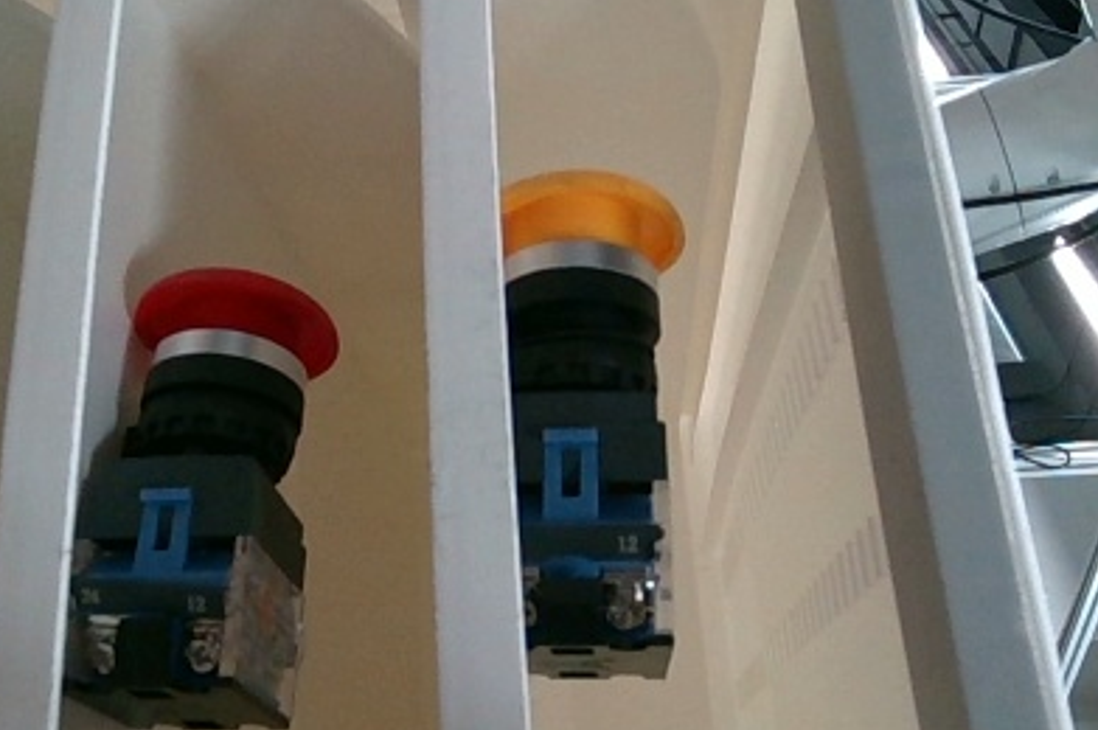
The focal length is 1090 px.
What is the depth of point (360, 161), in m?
0.239
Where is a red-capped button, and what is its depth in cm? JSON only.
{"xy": [203, 299], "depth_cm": 19.3}
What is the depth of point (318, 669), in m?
0.216
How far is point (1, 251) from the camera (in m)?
0.258
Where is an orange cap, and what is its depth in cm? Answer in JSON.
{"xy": [571, 203], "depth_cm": 18.2}
